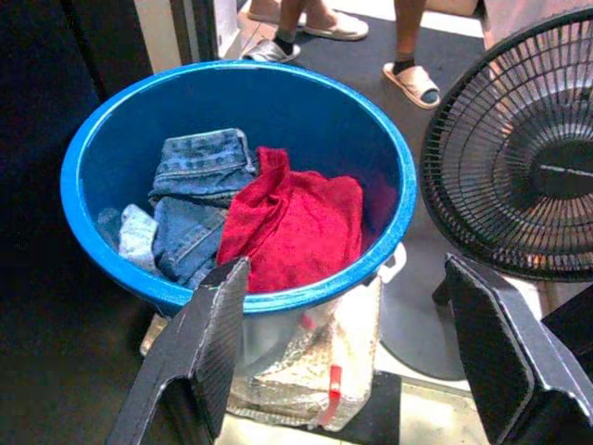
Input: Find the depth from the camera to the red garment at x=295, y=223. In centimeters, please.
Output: 45.9 centimeters.
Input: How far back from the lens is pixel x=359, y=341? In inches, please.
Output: 21.8 inches.
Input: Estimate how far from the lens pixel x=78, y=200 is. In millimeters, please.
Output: 295 millimeters.
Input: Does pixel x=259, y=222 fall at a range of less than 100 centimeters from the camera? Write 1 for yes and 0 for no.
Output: 1
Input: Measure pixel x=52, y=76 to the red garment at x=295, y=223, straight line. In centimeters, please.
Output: 27.3 centimeters.
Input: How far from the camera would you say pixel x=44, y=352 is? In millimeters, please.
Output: 370 millimeters.
